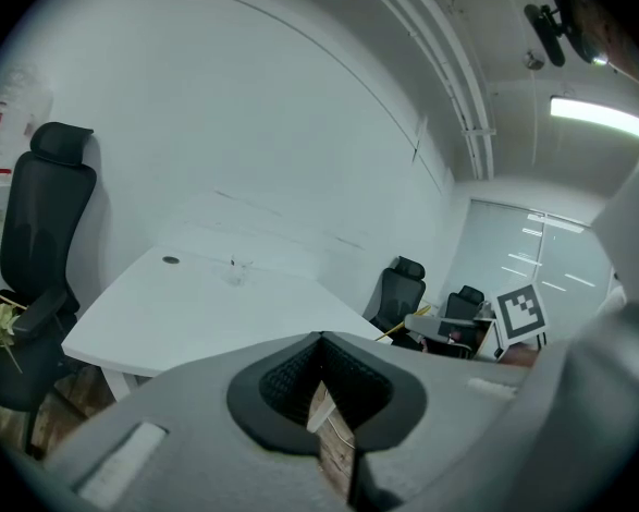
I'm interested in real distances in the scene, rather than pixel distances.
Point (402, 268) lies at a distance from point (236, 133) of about one hundred sixty-six centimetres.
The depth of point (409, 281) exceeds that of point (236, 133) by ninety-one centimetres.
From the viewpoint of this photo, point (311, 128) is seventy-seven centimetres away.
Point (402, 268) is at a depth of one hundred fifty-two centimetres.
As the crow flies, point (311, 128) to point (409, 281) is one hundred fifty-five centimetres.
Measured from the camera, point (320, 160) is eighty-six centimetres away.
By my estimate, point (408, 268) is one hundred fifty-two centimetres from the camera.
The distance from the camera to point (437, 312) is one hundred ninety-eight centimetres.
